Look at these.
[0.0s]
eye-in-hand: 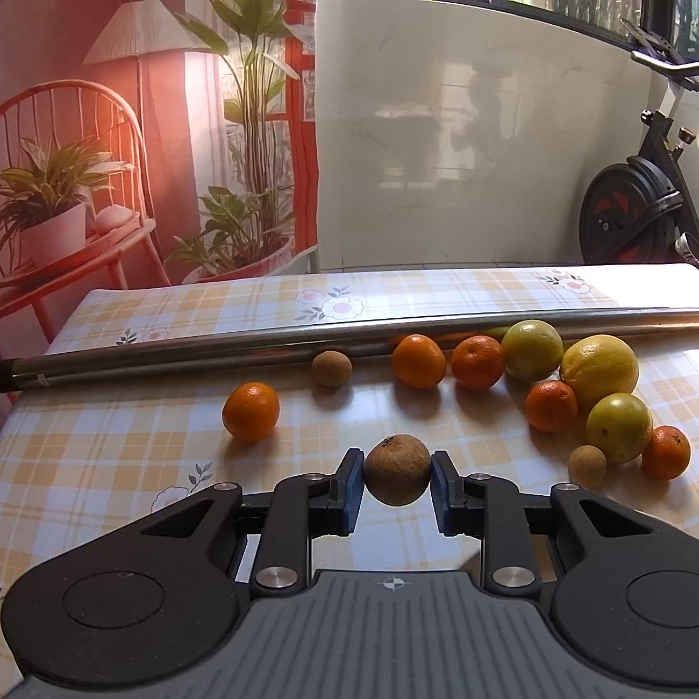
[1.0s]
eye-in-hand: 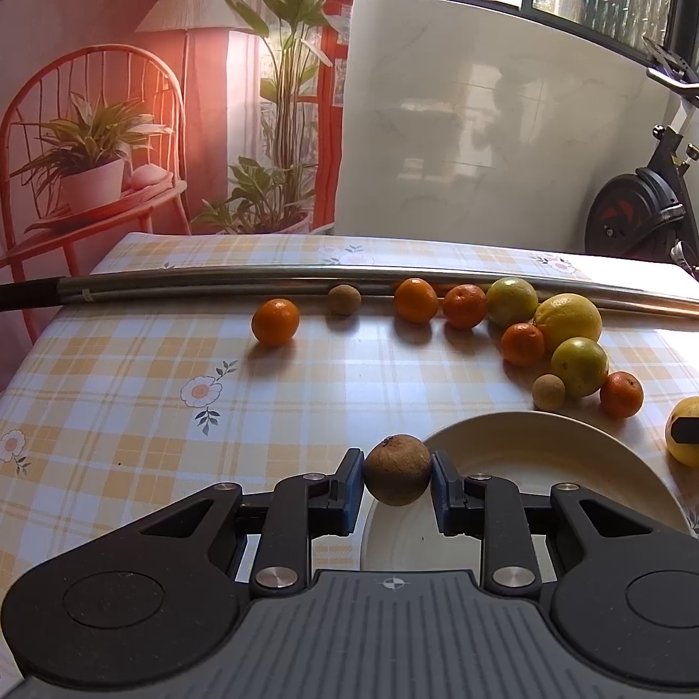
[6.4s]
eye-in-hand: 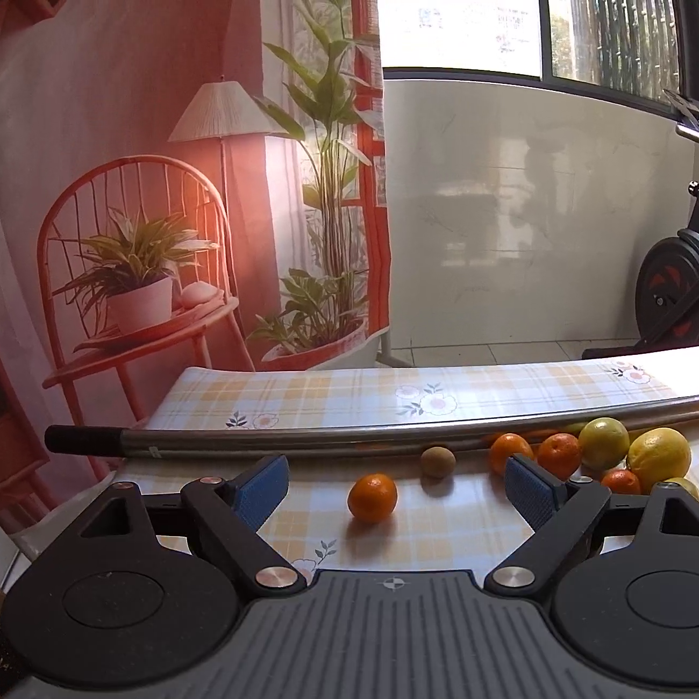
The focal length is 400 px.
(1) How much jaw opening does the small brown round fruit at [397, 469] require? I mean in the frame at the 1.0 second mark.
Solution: about 26 mm
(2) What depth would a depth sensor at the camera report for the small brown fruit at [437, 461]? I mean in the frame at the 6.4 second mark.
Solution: about 326 mm
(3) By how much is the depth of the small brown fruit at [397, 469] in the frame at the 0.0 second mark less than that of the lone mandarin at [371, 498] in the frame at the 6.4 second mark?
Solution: 144 mm
